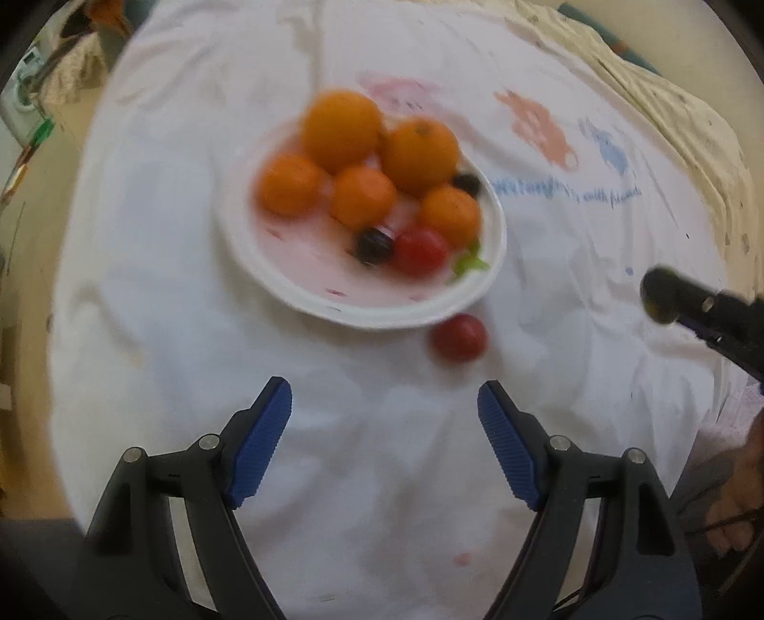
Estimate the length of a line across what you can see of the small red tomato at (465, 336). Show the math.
Real span ≈ 3.3 cm
Edges: (437, 352), (484, 327)
Apparent span = √((484 - 437)² + (352 - 327)²) = 53 px
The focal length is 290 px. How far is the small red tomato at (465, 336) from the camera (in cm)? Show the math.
Depth = focal length × real span / apparent span = 290 × 3.3 / 53 = 18.1 cm
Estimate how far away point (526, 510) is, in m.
0.139
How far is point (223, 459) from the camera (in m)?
0.065
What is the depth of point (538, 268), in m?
0.212
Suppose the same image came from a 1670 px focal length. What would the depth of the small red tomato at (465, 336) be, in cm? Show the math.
Depth = focal length × real span / apparent span = 1670 × 3.3 / 53 = 104.0 cm
